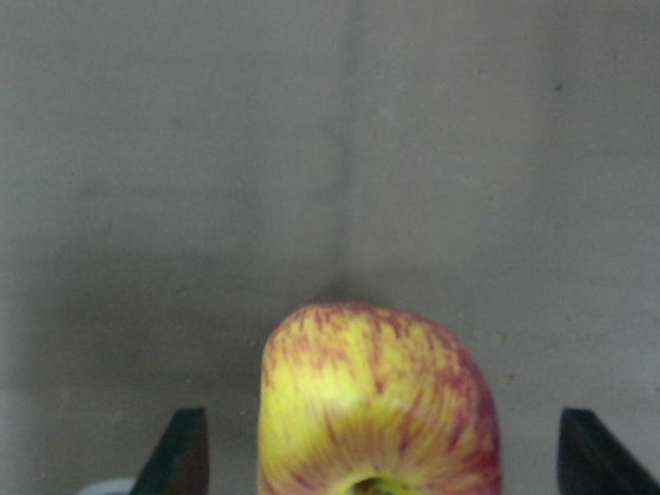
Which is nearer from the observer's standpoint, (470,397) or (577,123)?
(470,397)

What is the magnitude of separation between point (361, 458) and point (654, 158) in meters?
0.130

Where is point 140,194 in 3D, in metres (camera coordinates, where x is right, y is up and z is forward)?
(-0.057, 0.016, 0.172)

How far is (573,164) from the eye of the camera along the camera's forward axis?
17.6 centimetres

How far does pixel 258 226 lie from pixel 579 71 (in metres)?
0.107

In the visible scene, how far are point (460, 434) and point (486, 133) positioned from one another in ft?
0.303

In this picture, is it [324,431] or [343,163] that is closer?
[324,431]

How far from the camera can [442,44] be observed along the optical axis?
0.169 metres

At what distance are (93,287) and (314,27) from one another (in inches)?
4.04

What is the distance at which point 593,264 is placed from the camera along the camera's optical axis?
0.181 meters

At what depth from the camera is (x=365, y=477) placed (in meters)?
0.123

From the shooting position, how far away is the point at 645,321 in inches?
7.24

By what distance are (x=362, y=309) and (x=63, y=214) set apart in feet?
0.316

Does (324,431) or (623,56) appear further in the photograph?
(623,56)

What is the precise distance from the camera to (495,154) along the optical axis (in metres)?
0.175

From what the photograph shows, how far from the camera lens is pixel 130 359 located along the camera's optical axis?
0.179 m

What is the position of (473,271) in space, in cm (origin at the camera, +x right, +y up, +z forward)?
(4.5, -0.7, 18.0)

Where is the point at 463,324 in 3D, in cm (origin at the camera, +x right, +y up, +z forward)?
(4.2, -2.4, 18.2)

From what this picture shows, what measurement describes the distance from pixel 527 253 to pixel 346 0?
94mm

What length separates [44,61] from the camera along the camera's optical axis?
0.166 m

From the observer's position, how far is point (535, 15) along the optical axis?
169 millimetres
